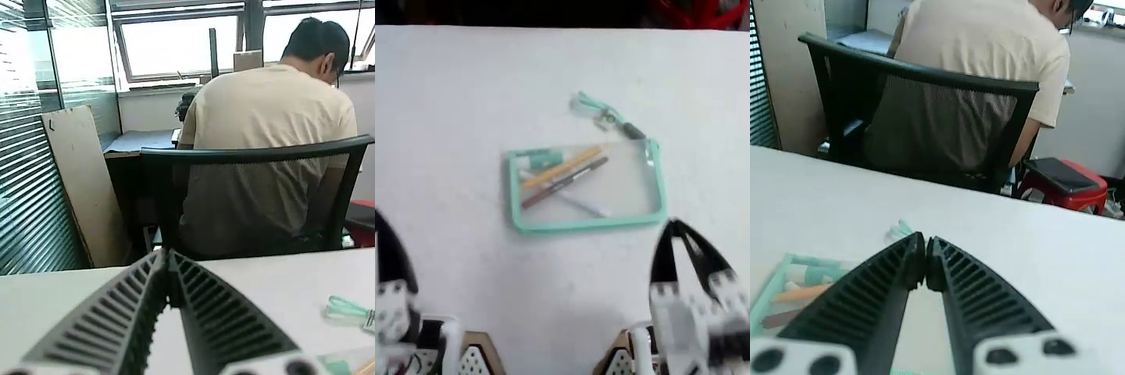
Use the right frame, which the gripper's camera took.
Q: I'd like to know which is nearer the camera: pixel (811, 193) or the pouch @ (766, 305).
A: The pouch @ (766, 305).
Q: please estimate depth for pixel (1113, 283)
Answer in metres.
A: Approx. 0.46 metres.
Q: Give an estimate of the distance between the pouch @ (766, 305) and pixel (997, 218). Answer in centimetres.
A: Approx. 32 centimetres.
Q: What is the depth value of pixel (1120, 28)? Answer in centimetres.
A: Approx. 201 centimetres.
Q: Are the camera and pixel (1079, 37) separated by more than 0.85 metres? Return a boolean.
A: True
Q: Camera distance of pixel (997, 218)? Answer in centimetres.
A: Approx. 53 centimetres.
